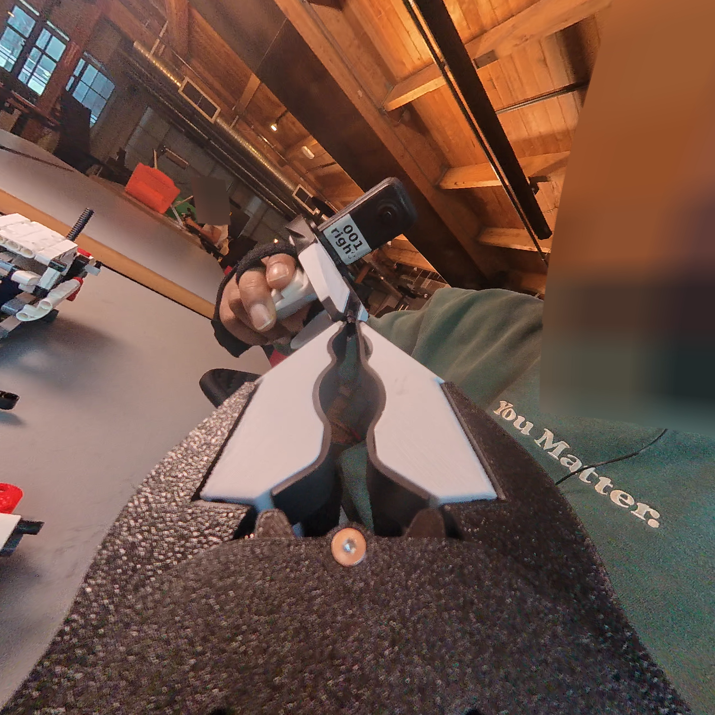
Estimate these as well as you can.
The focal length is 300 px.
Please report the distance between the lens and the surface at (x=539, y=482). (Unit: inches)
2.6 in.
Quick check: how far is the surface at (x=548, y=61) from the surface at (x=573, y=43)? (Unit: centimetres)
21.5 cm.
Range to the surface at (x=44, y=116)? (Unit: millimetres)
3198 mm.
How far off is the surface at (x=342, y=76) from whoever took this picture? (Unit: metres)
3.306 m.
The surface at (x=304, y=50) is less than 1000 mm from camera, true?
No.
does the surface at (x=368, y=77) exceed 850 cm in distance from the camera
No.
